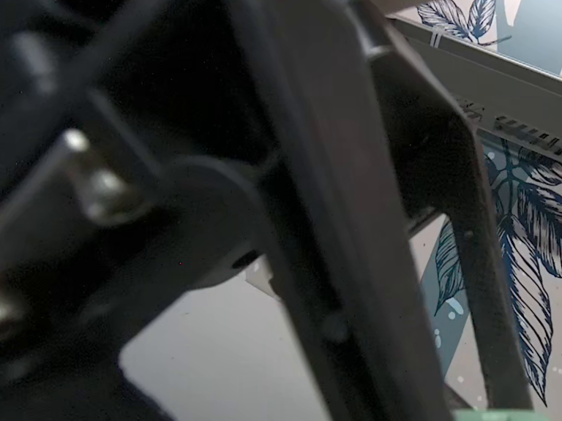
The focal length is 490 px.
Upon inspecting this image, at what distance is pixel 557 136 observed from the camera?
0.442 m

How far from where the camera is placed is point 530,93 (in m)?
0.449

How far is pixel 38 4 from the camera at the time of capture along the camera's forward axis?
57 millimetres

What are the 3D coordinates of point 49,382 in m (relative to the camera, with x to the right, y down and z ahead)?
(-0.026, 0.020, 0.072)

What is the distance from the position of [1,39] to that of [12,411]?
37 mm

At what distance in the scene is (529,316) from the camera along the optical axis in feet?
1.971

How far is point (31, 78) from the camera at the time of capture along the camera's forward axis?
5.7 centimetres

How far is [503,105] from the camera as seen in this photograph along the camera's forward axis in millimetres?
471

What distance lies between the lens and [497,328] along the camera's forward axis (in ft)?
0.329

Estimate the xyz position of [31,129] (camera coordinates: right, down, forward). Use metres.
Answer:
(-0.021, -0.007, 0.055)

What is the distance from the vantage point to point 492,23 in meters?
0.638

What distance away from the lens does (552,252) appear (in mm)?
585

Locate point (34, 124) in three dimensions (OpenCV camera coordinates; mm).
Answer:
(-21, -7, 55)
